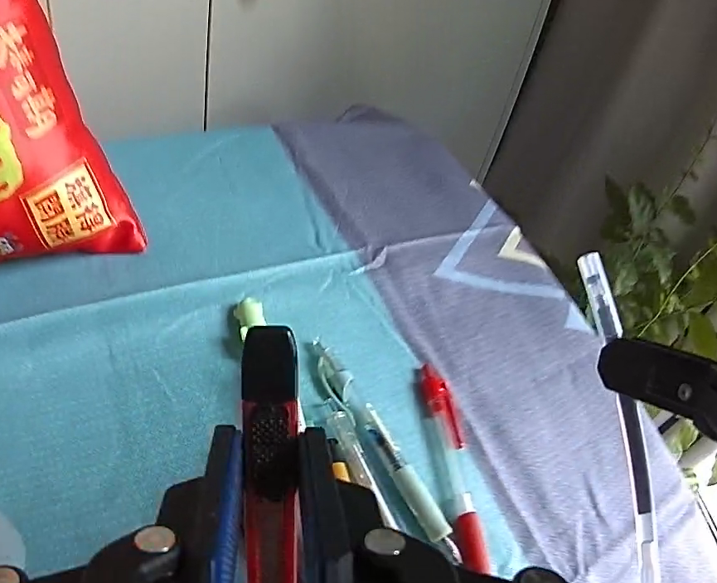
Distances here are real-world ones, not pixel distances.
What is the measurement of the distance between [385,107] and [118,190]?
538mm

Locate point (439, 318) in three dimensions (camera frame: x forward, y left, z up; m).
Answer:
(0.324, -0.052, -0.017)

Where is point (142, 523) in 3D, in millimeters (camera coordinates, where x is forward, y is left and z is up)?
(196, 94, -104)

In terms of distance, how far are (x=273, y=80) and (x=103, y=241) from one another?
0.42 metres

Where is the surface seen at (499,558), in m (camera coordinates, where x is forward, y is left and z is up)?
(0.224, -0.075, -0.131)

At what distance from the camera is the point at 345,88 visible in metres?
0.68

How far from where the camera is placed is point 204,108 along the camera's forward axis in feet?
1.99

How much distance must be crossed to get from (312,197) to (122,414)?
216 mm

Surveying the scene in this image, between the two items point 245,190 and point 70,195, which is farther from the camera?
point 245,190

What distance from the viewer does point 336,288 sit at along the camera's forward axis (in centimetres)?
31.9

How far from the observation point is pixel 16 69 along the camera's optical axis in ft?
0.67

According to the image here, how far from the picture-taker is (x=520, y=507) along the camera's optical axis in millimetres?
246

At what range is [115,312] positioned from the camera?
26.6cm

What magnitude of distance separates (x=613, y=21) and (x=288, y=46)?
0.53 meters

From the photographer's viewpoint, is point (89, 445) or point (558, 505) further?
point (558, 505)

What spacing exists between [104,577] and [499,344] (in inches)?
11.49

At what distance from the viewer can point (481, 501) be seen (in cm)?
24.5

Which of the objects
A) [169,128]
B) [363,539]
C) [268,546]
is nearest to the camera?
[363,539]

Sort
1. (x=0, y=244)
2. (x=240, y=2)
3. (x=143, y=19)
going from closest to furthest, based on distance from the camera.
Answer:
(x=0, y=244) → (x=143, y=19) → (x=240, y=2)

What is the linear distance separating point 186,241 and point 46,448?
16.2 cm

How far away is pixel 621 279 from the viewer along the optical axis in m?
0.52

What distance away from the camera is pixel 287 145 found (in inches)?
16.59

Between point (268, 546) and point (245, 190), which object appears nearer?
point (268, 546)
